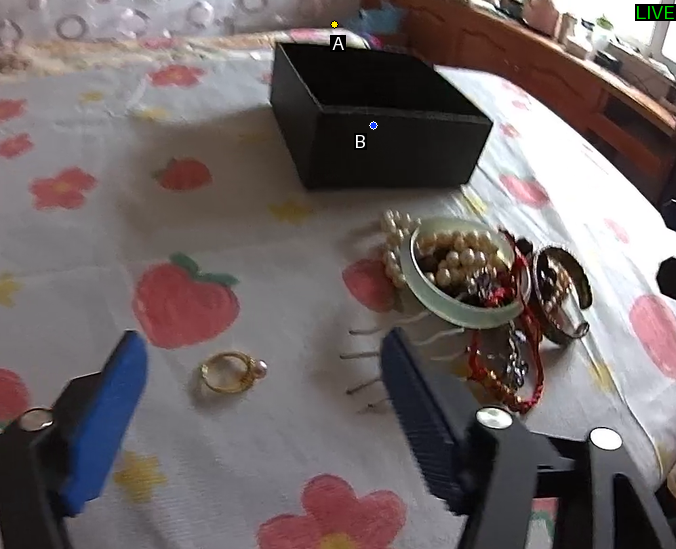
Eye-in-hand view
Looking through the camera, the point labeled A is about 201.8 centimetres away.
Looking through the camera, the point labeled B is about 23.0 centimetres away.
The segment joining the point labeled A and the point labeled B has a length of 220.5 centimetres.
